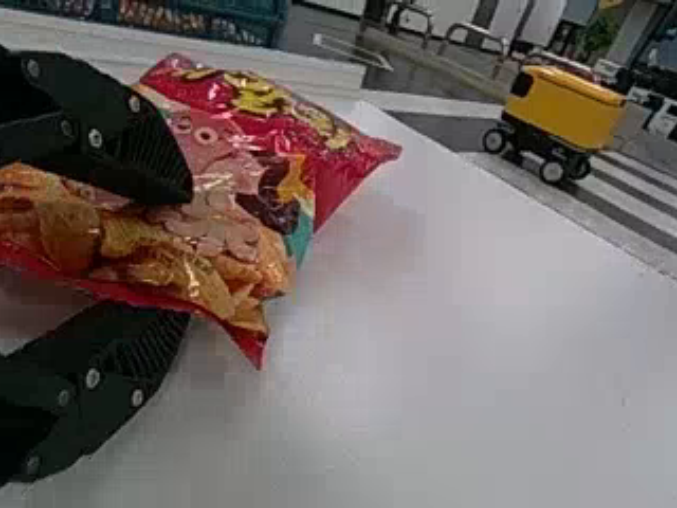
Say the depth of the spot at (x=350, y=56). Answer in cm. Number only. 588
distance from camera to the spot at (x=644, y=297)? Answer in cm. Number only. 35
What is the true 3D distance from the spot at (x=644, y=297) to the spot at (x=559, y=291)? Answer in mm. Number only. 86
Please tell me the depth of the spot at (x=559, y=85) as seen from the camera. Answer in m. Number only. 3.27
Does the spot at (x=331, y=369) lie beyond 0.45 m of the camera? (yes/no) No
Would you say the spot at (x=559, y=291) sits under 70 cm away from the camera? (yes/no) Yes
